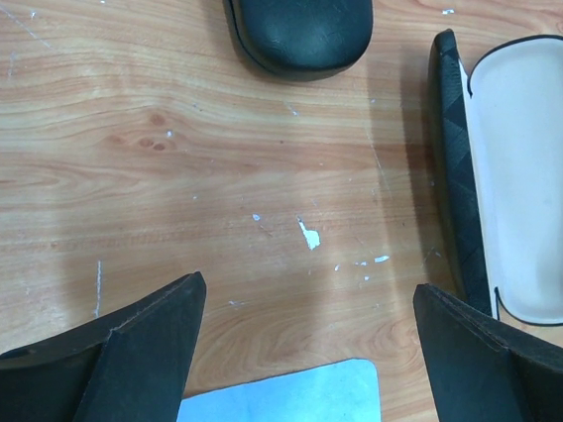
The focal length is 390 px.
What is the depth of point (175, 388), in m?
0.122
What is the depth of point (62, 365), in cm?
6.7
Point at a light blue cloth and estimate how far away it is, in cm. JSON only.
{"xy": [283, 421], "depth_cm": 18.1}
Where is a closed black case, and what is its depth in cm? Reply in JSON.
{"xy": [298, 35], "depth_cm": 15.3}
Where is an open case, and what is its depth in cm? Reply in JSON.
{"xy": [531, 178], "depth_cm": 21.9}
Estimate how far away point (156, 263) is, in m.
0.160
